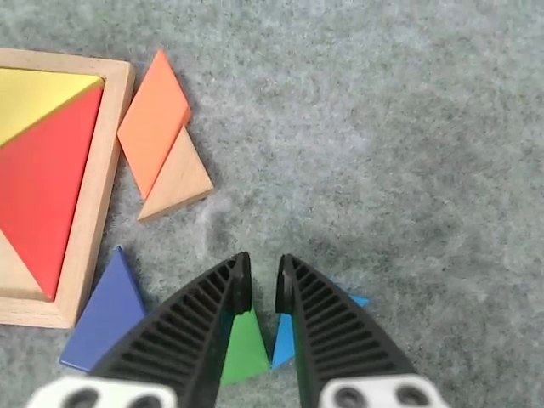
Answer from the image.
Question: closer to camera: pixel (67,298) or pixel (489,203)?
Answer: pixel (67,298)

Question: Along the viewing direction, how far away is pixel (467,137) in inches?
Answer: 7.6 inches

Question: Please verify whether the lens is less than 3 inches from pixel (265,262). Reply YES or NO.
Answer: NO

Question: How far back from pixel (331,393) is pixel (128,182) along the optical axis in inches?
Answer: 4.3 inches

Question: Looking at this photo, what's the depth of pixel (121,47) in inches?
Answer: 7.9 inches

Question: dist pixel (67,298) to pixel (121,47) in inches?
Answer: 5.0 inches

Question: Pixel (467,137) is how far from pixel (489,203) in inches?
Answer: 1.4 inches

Question: What's the length of the vector from pixel (331,393) to pixel (128,182) in inches?
Answer: 5.6 inches

